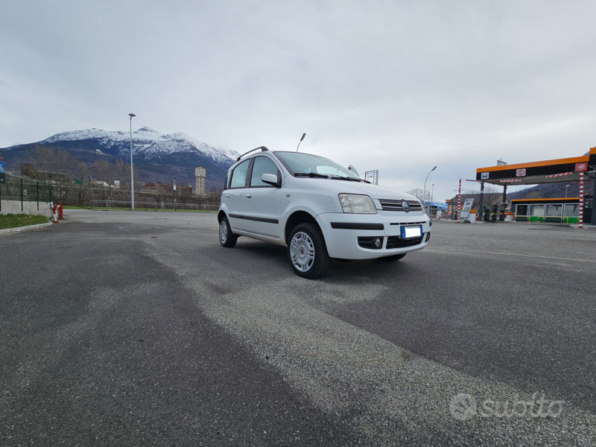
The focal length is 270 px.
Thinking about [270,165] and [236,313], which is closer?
[236,313]

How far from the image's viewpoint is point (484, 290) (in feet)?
10.4

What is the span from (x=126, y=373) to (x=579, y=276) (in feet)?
17.2

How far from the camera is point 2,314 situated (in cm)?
238

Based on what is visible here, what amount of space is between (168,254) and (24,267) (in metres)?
1.92

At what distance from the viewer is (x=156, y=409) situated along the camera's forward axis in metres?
1.34

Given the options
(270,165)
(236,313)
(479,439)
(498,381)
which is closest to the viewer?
(479,439)

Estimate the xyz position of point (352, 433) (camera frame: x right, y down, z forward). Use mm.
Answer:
(241, 924, 1210)

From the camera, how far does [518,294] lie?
9.89 feet

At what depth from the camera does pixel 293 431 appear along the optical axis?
1.21 m

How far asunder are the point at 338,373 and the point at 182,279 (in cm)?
252

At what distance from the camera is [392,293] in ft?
9.95

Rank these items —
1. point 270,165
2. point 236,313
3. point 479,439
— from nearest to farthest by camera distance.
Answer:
1. point 479,439
2. point 236,313
3. point 270,165

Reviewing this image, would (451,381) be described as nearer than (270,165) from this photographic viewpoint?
Yes

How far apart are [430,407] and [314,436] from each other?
62 centimetres

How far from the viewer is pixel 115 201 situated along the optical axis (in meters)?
37.8

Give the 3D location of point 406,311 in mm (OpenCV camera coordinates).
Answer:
(1003, 817, 2541)

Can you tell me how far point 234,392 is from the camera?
1459mm

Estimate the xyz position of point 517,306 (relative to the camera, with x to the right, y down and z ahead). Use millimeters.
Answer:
(2134, 808, 2672)

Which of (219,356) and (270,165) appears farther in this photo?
(270,165)

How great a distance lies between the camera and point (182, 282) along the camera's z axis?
3.33 meters

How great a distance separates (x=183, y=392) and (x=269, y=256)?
357 centimetres

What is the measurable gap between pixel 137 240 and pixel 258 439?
6811 millimetres
